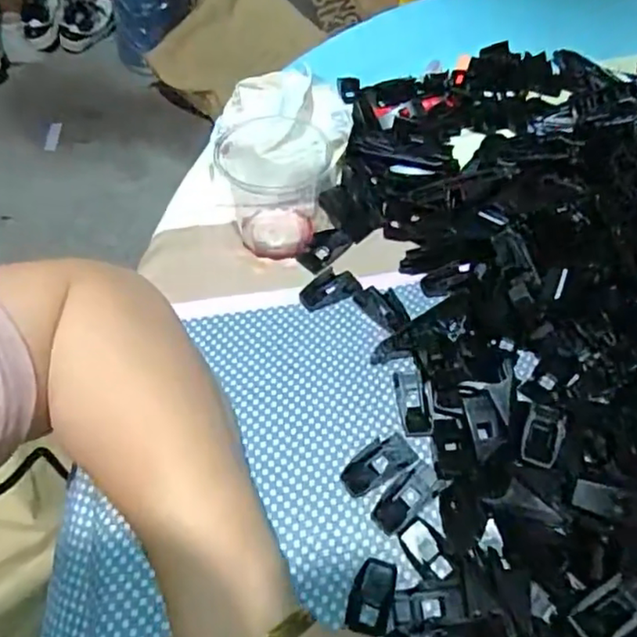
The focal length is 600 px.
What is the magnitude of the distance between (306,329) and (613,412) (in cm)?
18.2

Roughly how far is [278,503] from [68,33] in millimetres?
2632

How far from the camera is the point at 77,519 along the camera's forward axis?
342 millimetres

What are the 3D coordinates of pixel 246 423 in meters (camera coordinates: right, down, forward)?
(-0.040, 0.058, 0.339)

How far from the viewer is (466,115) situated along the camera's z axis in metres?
0.524

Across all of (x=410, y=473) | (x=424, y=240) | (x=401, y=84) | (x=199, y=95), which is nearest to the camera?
(x=410, y=473)

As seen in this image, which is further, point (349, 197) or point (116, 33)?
point (116, 33)

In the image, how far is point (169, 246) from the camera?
42.5cm

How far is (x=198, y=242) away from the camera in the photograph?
424mm

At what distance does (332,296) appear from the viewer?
1.284 feet

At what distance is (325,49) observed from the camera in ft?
2.029

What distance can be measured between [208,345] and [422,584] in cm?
18.0

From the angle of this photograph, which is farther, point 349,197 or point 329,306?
point 349,197

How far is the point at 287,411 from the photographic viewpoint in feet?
1.124

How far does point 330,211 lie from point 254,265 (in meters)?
0.073

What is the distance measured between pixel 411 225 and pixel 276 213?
0.099 m

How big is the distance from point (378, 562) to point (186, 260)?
9.11 inches

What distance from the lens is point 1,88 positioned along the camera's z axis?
7.209ft

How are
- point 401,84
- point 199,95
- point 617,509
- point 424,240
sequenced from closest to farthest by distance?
1. point 617,509
2. point 424,240
3. point 401,84
4. point 199,95

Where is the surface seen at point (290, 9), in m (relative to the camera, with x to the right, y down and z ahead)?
(-0.091, -1.013, 1.932)

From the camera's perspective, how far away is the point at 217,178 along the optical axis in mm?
447

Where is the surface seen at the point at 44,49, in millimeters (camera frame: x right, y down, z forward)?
(-1104, -1087, 2405)

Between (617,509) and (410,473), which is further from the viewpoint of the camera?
(410,473)
